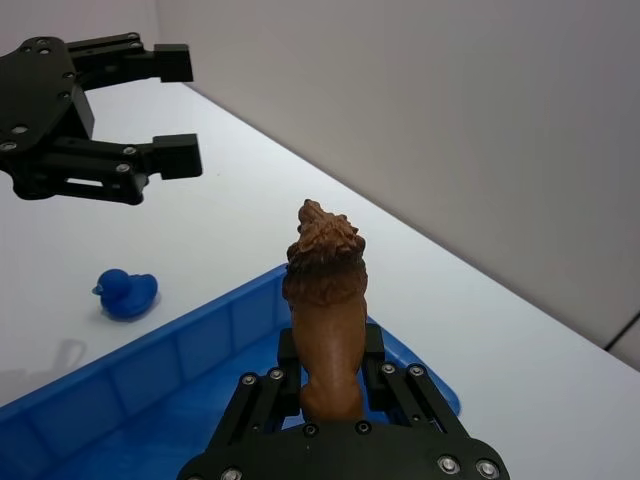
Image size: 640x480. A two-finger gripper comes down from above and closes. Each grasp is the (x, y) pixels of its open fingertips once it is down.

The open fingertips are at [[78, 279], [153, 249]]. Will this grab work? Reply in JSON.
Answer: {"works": false, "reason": "misses"}

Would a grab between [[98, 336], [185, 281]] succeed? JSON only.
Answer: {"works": false, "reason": "slips"}

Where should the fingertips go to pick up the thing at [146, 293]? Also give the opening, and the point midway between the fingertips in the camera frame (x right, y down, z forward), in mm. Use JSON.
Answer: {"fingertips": [[87, 313], [167, 277]], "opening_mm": 75, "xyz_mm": [-178, 51, 370]}

